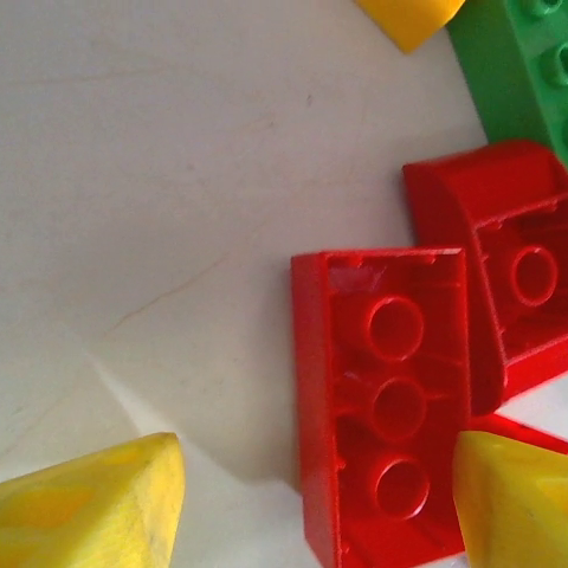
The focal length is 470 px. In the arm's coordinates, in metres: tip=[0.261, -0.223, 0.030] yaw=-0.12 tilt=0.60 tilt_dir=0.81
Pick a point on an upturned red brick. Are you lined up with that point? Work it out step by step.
Upturned red brick: pixel (379, 391)
Going straight down, the gripper lands at: (317, 456)
Gap right in the picture ≈ 0.009 m
Gap up in the picture ≈ 0.014 m
Picture right, in the arm's axes = (cos(yaw), sin(yaw)) = (cos(-0.12), sin(-0.12)) = (0.993, -0.120)
Picture up, in the arm's axes = (-sin(yaw), cos(yaw)) = (0.120, 0.993)
Move = gap right × picture right + gap up × picture up = 0.009 × (0.993, -0.120) + 0.014 × (0.120, 0.993) = (0.011, 0.013) m
Target = tip + move = (0.261, -0.223) + (0.011, 0.013) = (0.272, -0.210) m
Distance to move = √(0.011² + 0.013²) = 0.017 m
Lined up (within 0.02 m)? 0.017 < 0.02, so yes
